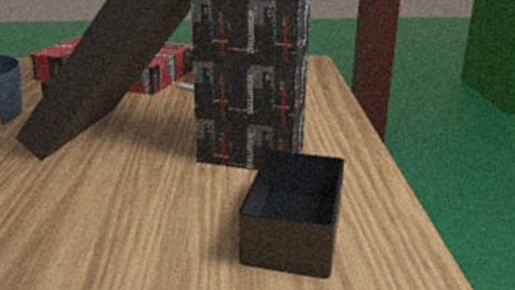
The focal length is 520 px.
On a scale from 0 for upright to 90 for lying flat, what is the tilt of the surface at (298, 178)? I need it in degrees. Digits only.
0
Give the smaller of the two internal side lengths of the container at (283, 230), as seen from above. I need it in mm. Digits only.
54
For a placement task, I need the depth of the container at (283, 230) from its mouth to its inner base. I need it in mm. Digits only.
35
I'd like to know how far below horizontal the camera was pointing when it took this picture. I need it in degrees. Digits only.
25
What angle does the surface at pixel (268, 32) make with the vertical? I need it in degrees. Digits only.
0
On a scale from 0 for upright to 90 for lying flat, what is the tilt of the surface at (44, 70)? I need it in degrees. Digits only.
0
